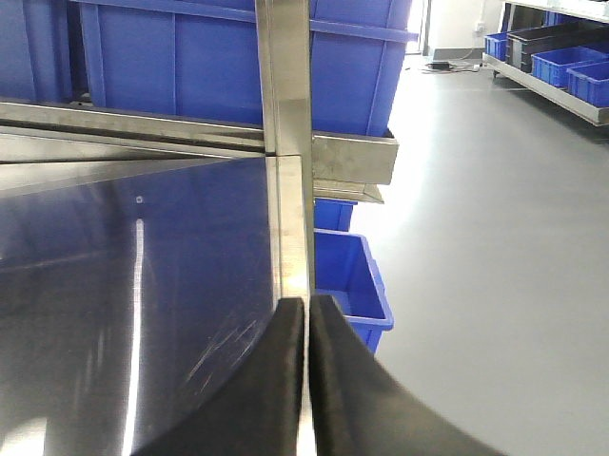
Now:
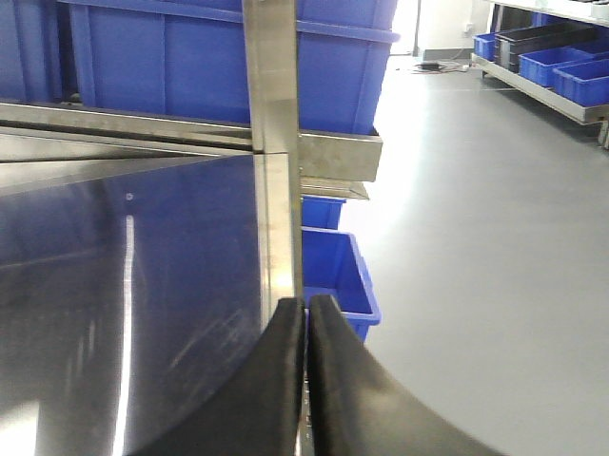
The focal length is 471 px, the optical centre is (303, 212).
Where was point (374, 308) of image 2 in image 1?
[387, 312]
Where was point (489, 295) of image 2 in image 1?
[502, 299]
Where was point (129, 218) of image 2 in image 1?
[139, 223]
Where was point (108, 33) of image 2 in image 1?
[119, 33]
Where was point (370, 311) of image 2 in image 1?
[383, 315]
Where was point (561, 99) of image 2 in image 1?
[575, 99]
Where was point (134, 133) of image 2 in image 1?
[145, 134]
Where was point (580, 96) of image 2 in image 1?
[594, 97]
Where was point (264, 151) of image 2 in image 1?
[276, 153]
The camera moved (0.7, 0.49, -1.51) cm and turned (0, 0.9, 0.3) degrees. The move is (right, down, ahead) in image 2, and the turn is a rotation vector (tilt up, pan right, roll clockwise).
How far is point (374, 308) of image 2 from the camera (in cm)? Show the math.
Match in image 1: (387, 312)
Lens distortion: small
With the camera's turn undone = (387, 312) rotated by (0, -0.9, -0.3) degrees = (380, 311)
Parallax in x = 380 - 374 = 6 px, too small to triangulate
Depth by eye ~ 100.4 cm
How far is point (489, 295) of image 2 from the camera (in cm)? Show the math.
Match in image 1: (502, 299)
Lens distortion: small
With the camera's turn undone = (502, 299) rotated by (0, -0.9, -0.3) degrees = (494, 297)
Parallax in x = 494 - 489 = 5 px, too small to triangulate
Depth by eye ~ 160.6 cm
